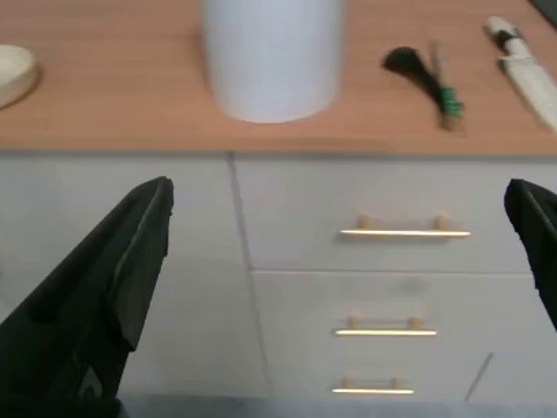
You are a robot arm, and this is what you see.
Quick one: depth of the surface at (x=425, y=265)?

about 541 millimeters

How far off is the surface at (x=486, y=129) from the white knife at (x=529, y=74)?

about 99 millimeters

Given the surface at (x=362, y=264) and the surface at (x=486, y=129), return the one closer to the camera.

the surface at (x=486, y=129)

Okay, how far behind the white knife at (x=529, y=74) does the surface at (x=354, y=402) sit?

about 479 millimeters

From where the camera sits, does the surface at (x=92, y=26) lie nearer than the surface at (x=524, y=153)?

nope

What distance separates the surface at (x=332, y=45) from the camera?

about 400 millimeters

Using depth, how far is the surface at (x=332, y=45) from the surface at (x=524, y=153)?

about 205 millimeters

